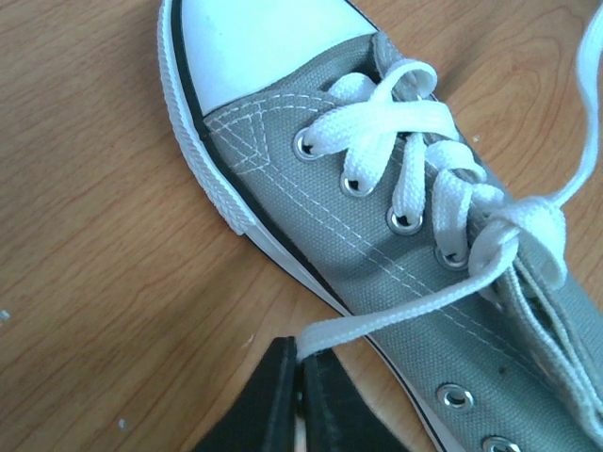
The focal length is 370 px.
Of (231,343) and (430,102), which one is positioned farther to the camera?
(231,343)

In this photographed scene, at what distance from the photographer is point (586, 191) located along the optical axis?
0.599ft

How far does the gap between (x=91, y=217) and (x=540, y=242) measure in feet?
0.430

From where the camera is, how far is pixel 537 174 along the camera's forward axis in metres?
0.177

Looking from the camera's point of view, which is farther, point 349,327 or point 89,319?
point 89,319

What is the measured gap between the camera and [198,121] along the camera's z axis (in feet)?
0.366

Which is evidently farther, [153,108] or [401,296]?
[153,108]

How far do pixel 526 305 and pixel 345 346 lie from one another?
6.9cm

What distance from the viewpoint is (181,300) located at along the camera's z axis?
126mm

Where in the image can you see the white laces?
(405, 306)

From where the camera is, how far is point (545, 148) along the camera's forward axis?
0.182 m

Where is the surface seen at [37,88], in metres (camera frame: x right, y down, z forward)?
(-0.093, -0.050, 0.130)

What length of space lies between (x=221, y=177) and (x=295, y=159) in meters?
0.026

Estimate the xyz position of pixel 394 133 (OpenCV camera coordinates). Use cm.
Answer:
(2.5, -2.4, 9.5)

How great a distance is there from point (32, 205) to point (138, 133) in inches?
1.68

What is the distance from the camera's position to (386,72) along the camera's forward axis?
102 millimetres

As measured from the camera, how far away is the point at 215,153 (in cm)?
11.2

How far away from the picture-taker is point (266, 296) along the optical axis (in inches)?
5.24
